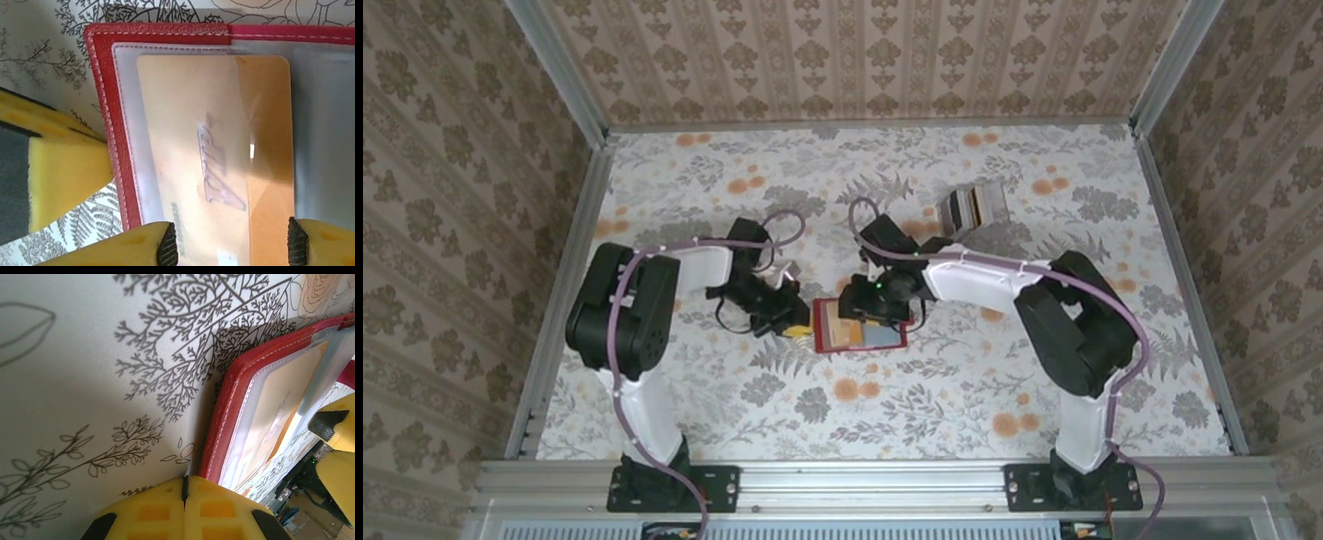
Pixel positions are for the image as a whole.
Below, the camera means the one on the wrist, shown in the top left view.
lateral move to align with the yellow credit card at x=207, y=149: 8 millimetres left
